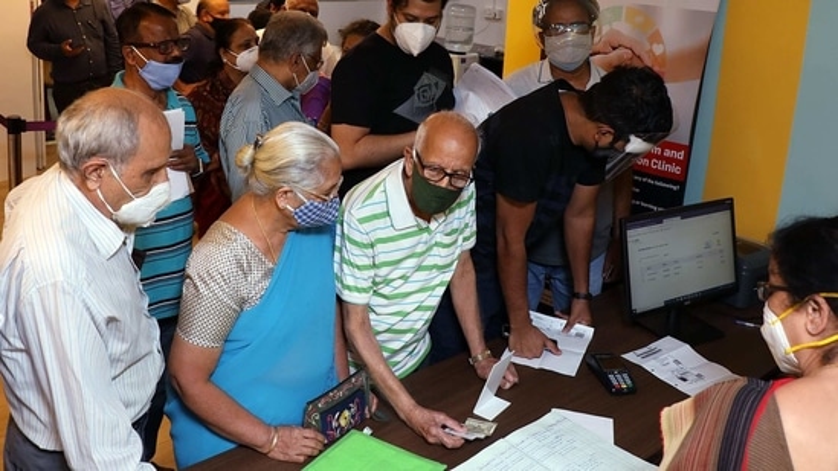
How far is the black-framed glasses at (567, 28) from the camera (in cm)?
297.1
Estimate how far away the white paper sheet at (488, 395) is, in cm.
200.2
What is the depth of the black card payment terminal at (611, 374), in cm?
219.1
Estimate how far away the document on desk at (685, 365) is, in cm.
233.4
